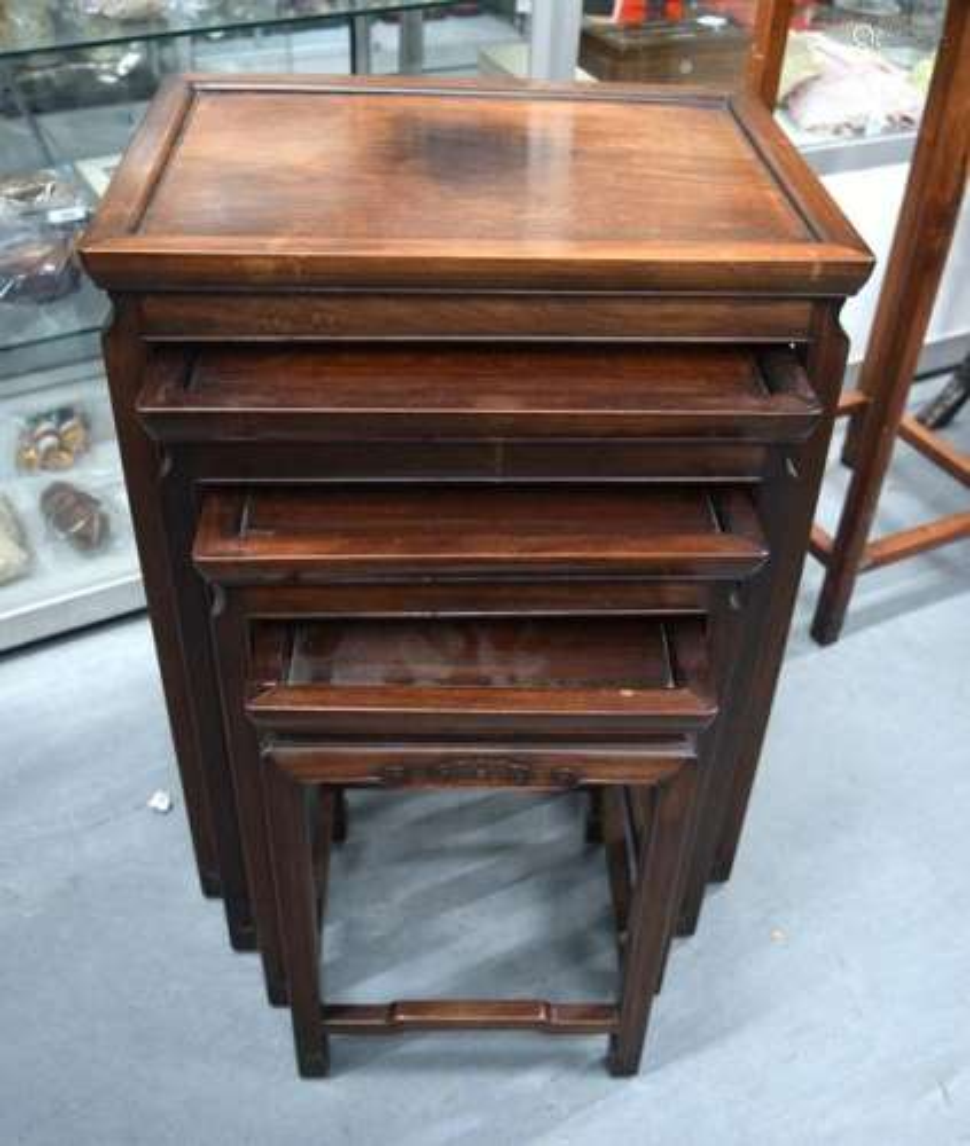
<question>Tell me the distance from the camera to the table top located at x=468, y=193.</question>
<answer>Approximately 107.1 cm.</answer>
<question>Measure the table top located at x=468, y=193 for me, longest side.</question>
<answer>Approximately 43.8 cm.</answer>
